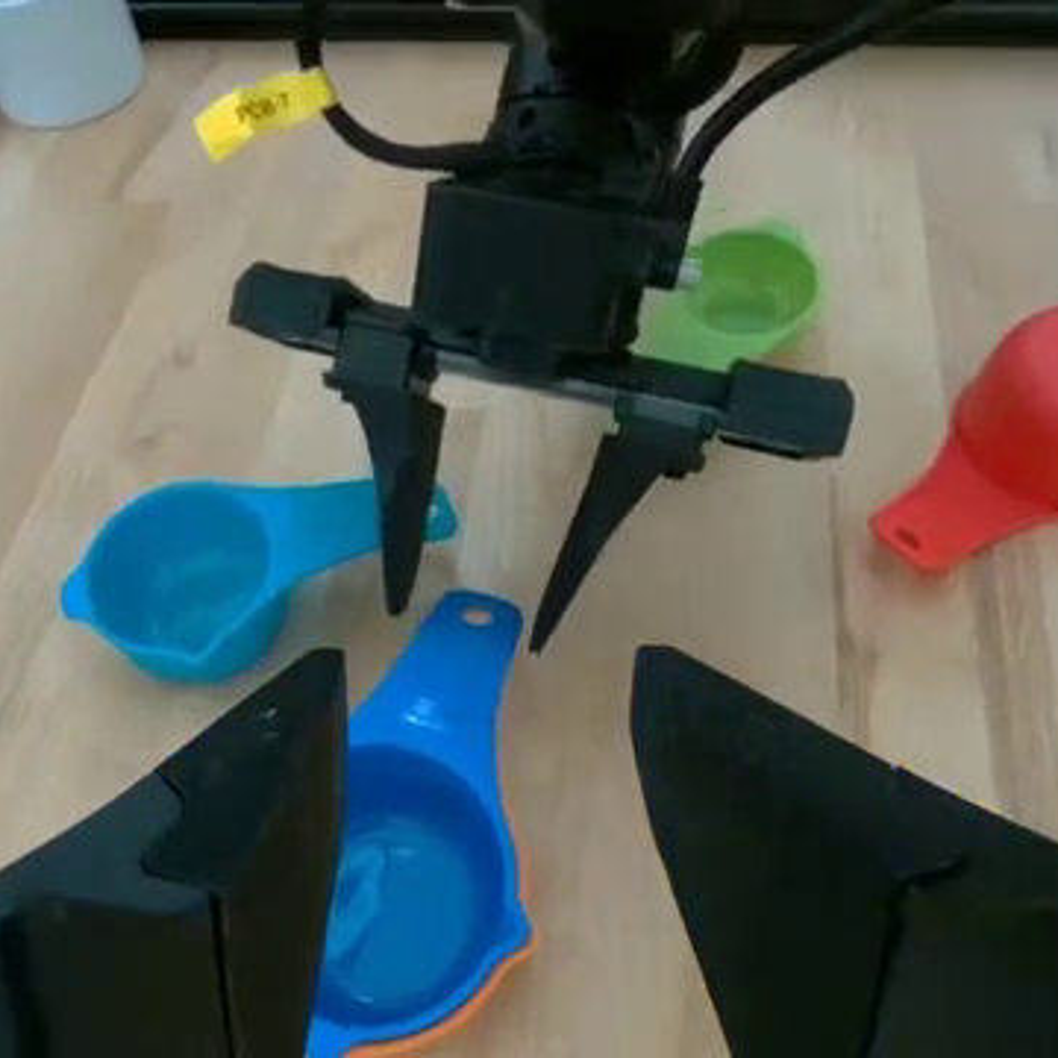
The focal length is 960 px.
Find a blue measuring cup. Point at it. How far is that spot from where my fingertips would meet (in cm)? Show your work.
Where the fingertips would meet: pixel (492, 705), depth ≈ 11.0 cm
Blue measuring cup: pixel (204, 553), depth ≈ 37.3 cm
Ahead = object depth - fingertip depth = 37.3 - 11.0 = 26.3 cm
Right of the fingertips ≈ -8.8 cm
Down from the fingertips ≈ -1.3 cm
Distance = √(ahead² + right² + down²) = √(26.3² + (-8.8)² + (-1.3)²) = 27.8 cm
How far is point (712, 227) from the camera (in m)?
0.466
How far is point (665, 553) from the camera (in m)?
0.368
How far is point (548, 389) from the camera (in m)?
0.284
